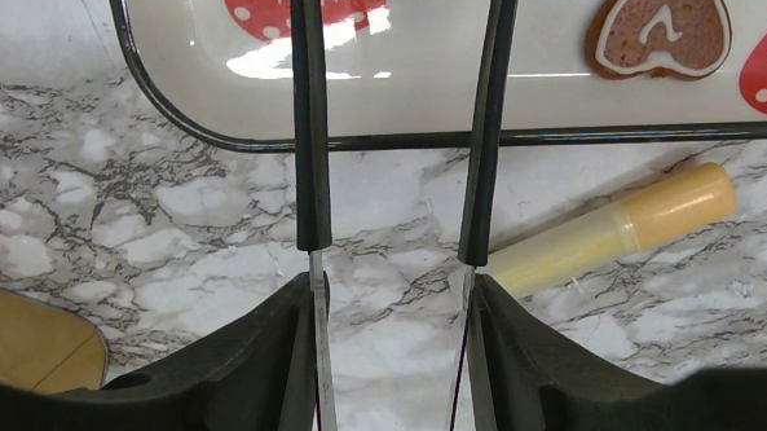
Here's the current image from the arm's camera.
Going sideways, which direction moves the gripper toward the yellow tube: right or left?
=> Right
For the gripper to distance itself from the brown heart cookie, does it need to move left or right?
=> Left
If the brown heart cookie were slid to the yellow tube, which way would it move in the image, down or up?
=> Down
